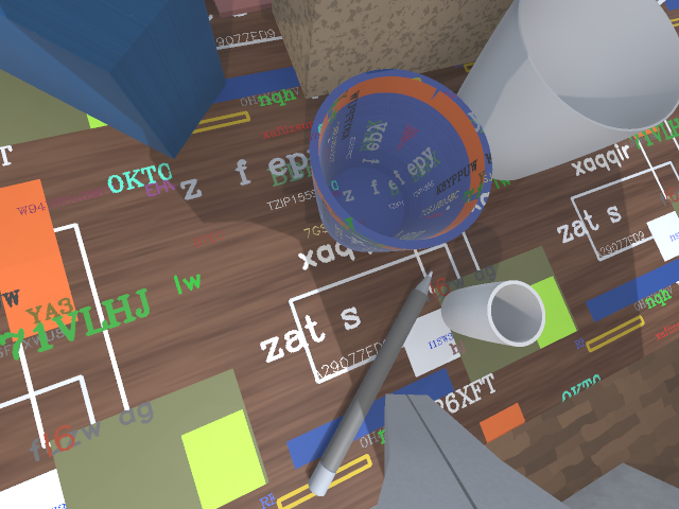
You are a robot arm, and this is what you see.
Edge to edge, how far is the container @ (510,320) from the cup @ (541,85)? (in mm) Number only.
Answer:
77
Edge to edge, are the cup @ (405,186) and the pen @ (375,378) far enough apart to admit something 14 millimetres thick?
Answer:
Yep
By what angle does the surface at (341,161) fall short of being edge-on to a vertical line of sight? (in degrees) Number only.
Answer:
10
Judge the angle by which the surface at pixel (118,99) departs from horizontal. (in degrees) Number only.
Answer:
90
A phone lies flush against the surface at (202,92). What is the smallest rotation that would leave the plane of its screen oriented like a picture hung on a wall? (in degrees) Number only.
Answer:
0
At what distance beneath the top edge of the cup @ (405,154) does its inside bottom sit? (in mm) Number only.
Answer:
68
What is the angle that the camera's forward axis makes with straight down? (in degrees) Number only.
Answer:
14
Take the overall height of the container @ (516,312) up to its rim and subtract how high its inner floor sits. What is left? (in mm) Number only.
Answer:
44
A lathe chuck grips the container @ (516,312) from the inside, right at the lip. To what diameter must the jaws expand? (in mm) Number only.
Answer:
29
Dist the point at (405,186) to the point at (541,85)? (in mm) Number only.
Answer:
82
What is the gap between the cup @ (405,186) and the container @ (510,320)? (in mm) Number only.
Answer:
39
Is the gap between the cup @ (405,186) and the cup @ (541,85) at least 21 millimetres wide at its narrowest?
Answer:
Yep
